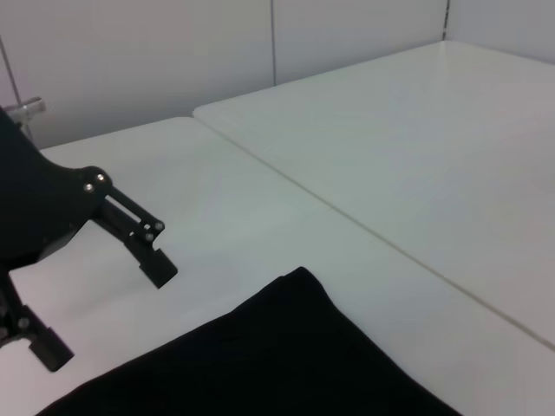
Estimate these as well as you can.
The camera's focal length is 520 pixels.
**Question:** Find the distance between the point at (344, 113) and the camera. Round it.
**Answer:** Its depth is about 31 inches.

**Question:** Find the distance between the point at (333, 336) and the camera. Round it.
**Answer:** Its depth is about 16 inches.

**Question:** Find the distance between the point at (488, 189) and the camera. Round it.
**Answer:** Its depth is about 23 inches.

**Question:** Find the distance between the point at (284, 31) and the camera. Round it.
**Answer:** Its depth is about 35 inches.

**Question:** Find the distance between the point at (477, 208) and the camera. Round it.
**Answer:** Its depth is about 22 inches.

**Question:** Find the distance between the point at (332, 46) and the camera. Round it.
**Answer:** Its depth is about 38 inches.

